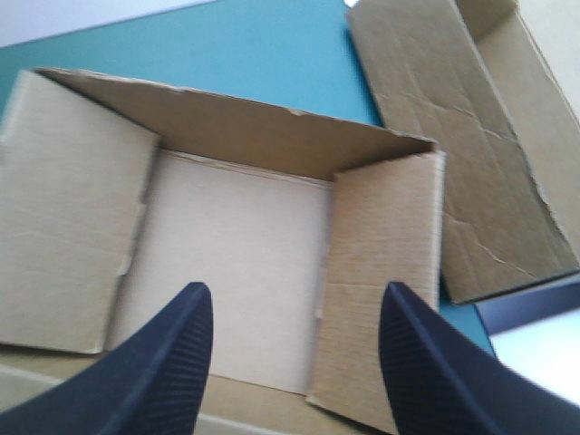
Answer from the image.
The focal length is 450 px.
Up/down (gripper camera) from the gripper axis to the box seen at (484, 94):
Up.
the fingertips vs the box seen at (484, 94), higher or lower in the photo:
Lower.
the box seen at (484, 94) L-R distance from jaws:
5.5 in right.
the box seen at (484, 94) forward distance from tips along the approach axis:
8.9 in.
